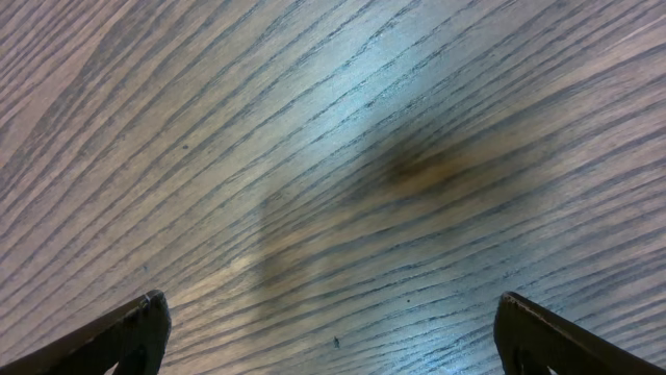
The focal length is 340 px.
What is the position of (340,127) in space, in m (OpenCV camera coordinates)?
(0.004, -0.024, 0.136)

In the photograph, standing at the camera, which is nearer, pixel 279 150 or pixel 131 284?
pixel 279 150

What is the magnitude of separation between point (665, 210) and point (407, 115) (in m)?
0.095

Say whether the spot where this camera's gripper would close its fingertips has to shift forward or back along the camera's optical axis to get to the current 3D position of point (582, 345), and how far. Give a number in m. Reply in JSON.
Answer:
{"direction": "back", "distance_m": 0.031}

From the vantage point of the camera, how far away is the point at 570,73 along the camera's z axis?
116 millimetres

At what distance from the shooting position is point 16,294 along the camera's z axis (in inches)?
7.46

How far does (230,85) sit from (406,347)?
0.135m

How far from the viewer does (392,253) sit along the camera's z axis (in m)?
0.140

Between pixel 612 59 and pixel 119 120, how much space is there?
0.200 meters

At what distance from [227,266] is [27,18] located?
151mm

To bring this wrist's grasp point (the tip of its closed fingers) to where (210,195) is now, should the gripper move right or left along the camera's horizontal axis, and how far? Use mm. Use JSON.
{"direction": "left", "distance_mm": 54}

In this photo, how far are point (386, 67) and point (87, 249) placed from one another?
0.566 ft

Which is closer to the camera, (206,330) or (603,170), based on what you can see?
(603,170)

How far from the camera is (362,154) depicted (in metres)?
0.136

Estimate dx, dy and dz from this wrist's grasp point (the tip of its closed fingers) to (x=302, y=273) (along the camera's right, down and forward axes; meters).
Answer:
(-0.012, 0.004, 0.055)

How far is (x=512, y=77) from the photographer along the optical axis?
0.395 feet

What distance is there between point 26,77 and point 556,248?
0.250 meters

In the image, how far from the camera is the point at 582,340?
0.065 metres

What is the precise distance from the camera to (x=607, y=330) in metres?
0.127

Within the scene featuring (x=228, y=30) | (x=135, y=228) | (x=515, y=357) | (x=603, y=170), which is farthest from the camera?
(x=135, y=228)

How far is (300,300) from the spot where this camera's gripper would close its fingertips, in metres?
0.061

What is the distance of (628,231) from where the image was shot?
12.0 cm

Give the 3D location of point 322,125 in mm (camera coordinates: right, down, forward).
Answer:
(-3, -25, 138)

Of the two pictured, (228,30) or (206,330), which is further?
(206,330)

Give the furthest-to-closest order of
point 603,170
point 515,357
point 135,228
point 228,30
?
1. point 135,228
2. point 228,30
3. point 603,170
4. point 515,357

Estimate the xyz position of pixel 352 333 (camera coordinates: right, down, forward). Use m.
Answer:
(0.010, 0.065, 0.149)

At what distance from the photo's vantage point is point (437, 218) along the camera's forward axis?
0.438ft
